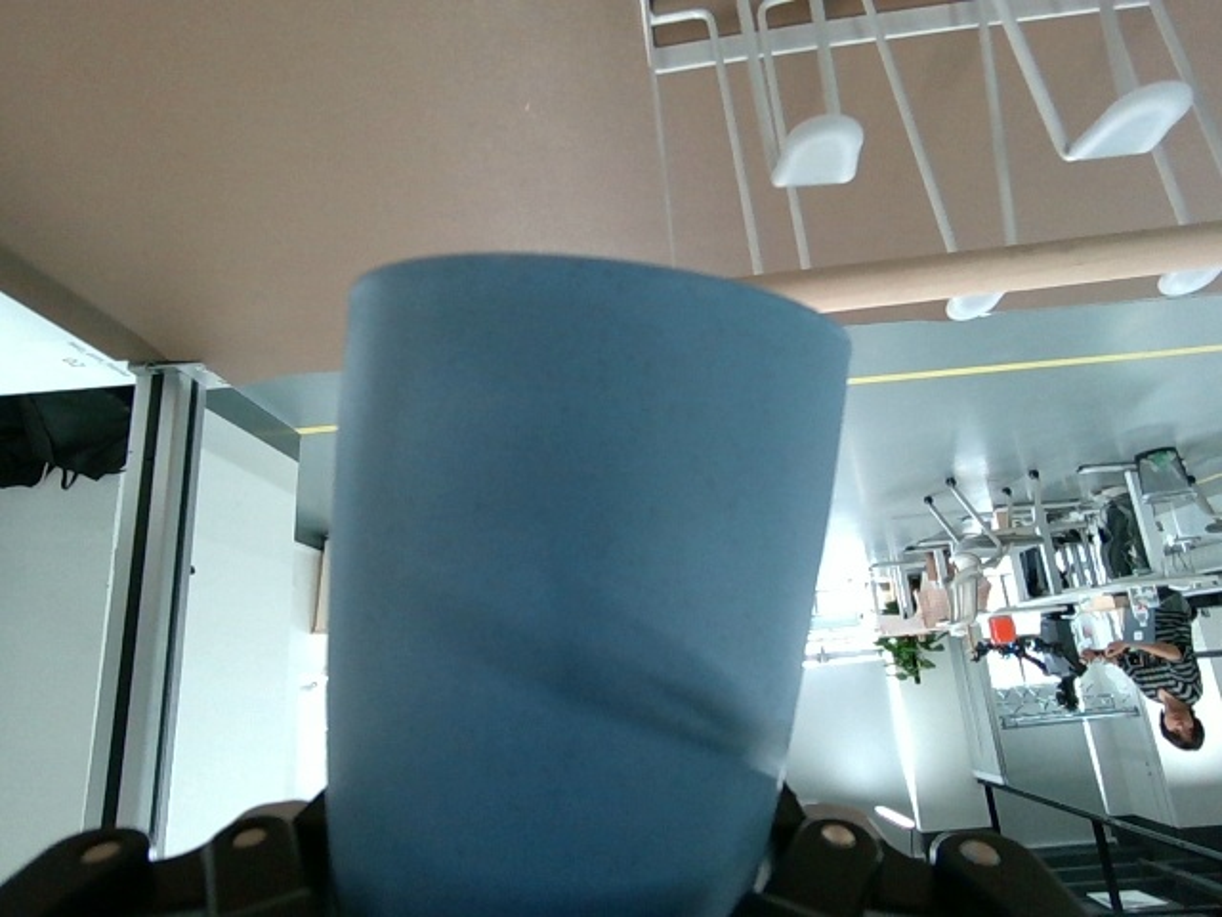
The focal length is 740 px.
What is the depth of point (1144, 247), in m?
0.223
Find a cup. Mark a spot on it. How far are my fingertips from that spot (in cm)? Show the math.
Where the fingertips would meet: at (570, 746), depth ≈ 16.4 cm
Cup: at (575, 612), depth ≈ 7.8 cm
Forward = object depth - fingertip depth = 7.8 - 16.4 = -8.6 cm
Right of the fingertips ≈ 0.6 cm
Down from the fingertips ≈ -4.7 cm
Distance = √(forward² + right² + down²) = √((-8.6)² + 0.6² + (-4.7)²) = 9.8 cm
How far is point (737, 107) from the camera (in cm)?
38.0
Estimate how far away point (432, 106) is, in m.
0.365
